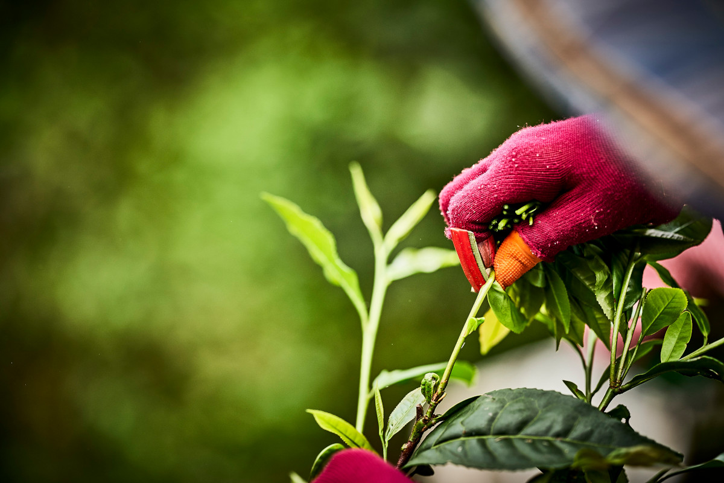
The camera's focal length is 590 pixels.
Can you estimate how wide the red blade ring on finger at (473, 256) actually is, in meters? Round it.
0.02 m
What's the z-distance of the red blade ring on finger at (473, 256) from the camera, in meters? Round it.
0.32 m
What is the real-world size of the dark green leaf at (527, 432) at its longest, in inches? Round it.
5 in
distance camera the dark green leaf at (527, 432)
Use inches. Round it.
11 in
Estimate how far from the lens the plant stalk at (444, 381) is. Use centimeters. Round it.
30 cm
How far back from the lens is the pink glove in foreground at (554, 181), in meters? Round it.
0.31 m
